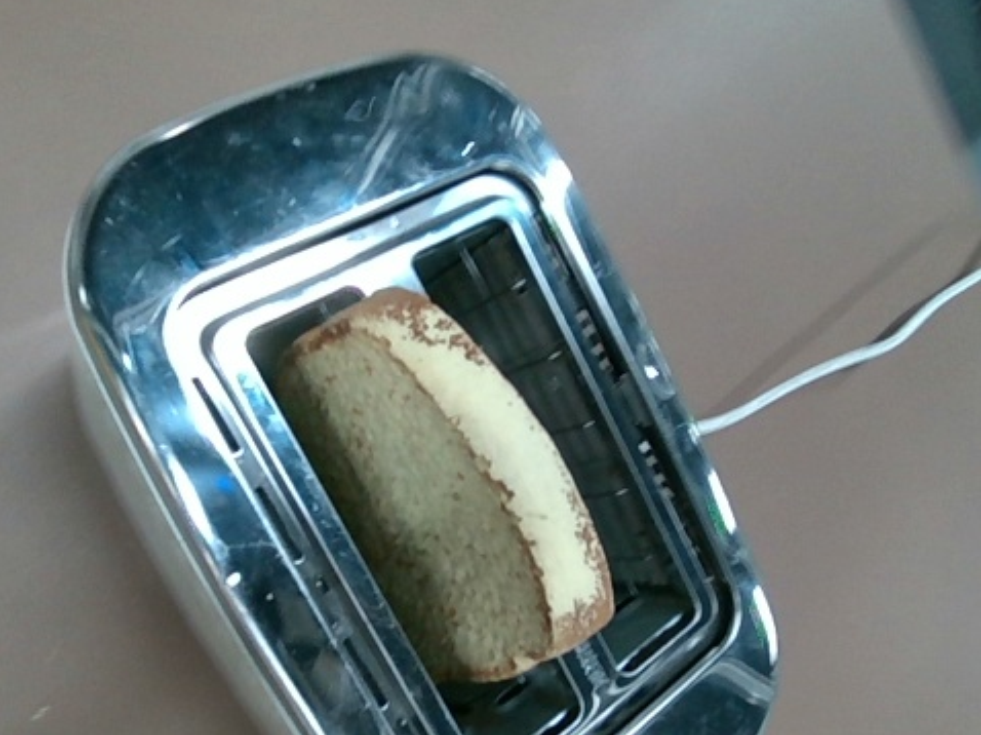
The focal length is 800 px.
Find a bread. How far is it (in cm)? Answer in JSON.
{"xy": [440, 493], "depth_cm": 19.0}
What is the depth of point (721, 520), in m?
0.259
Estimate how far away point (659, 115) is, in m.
0.490
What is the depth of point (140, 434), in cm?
19.0
